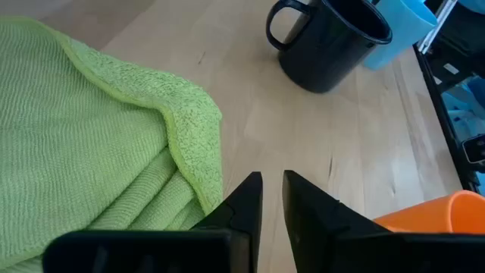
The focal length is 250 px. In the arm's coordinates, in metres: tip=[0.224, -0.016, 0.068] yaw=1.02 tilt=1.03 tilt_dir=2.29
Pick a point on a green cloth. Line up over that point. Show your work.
Green cloth: at (110, 142)
Going straight down, the gripper lands at: (209, 226)
Error right in the image: about -0.072 m
Error up in the image: about 0.031 m
Image right, in the arm's axes = (cos(yaw), sin(yaw)) = (cos(1.02), sin(1.02)) = (0.523, 0.852)
Image up, in the arm's axes = (-sin(yaw), cos(yaw)) = (-0.852, 0.523)
Move = error right * image right + error up * image up = -0.072 * (0.523, 0.852) + 0.031 * (-0.852, 0.523) = (-0.064, -0.045) m
New position = tip + move = (0.224, -0.016) + (-0.064, -0.045) = (0.160, -0.061) m
Distance to move = sqrt((-0.064)^2 + (-0.045)^2) = 0.078 m
Lined up to begin with (within 0.02 m)? 0.078 >= 0.02, so no
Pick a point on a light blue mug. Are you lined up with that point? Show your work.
Light blue mug: at (410, 17)
Going straight down, the gripper lands at: (209, 226)
Error right in the image: about 0.225 m
Error up in the image: about 0.277 m
Image right, in the arm's axes = (cos(yaw), sin(yaw)) = (cos(1.02), sin(1.02)) = (0.523, 0.852)
Image up, in the arm's axes = (-sin(yaw), cos(yaw)) = (-0.852, 0.523)
Move = error right * image right + error up * image up = 0.225 * (0.523, 0.852) + 0.277 * (-0.852, 0.523) = (-0.118, 0.337) m
New position = tip + move = (0.224, -0.016) + (-0.118, 0.337) = (0.106, 0.321) m
Distance to move = sqrt((-0.118)^2 + 0.337^2) = 0.357 m
Lined up (within 0.02 m)? 0.357 >= 0.02, so no
